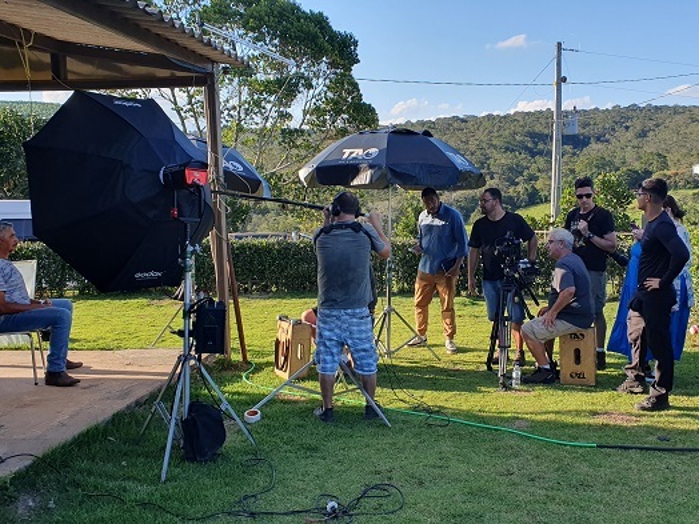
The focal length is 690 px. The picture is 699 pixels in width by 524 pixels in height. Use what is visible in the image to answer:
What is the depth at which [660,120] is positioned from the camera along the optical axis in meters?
55.6

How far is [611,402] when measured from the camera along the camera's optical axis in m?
5.46

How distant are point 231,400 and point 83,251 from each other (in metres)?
1.69

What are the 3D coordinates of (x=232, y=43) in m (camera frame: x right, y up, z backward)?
(-1.22, 2.30, -7.35)

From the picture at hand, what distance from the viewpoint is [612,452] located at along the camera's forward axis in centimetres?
430

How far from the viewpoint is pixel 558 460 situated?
4.19 m

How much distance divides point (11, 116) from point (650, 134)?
1845 inches

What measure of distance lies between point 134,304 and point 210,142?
22.3 ft

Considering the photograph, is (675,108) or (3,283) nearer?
(3,283)

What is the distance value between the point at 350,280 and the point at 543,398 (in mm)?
2022

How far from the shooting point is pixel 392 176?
6276mm

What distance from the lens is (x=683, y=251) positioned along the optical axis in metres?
4.90

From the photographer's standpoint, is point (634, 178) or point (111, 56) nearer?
point (111, 56)

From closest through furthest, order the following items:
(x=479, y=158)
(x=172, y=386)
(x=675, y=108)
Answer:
(x=172, y=386)
(x=479, y=158)
(x=675, y=108)

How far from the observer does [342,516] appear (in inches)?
137

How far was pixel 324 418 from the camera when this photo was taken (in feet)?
16.6

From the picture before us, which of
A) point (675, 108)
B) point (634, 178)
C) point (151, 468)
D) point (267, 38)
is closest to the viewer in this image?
point (151, 468)

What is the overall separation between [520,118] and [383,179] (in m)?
50.9

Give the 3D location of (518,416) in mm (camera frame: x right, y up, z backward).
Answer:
(1272, -1166, -5124)

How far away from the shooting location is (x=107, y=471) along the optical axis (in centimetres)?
400

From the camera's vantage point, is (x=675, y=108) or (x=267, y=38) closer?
(x=267, y=38)

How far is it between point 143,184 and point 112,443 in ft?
5.41

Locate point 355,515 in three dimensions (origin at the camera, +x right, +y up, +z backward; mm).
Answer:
(32, -1283, -3495)
